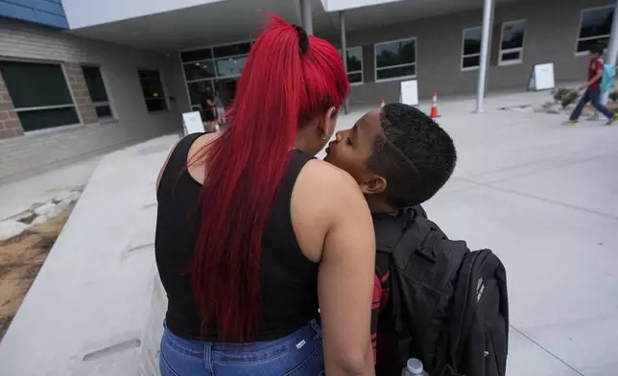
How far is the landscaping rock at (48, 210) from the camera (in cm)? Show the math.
Opposite edges: (37, 216), (59, 204)
Real size ~ 34.1 cm
Size in pixels = sqrt((59 - 37)**2 + (216 - 204)**2) = 25 px
Focal length ~ 330 px
Distance = focal length * real size / size in pixels = 330 * 34.1 / 25 = 450.1 cm
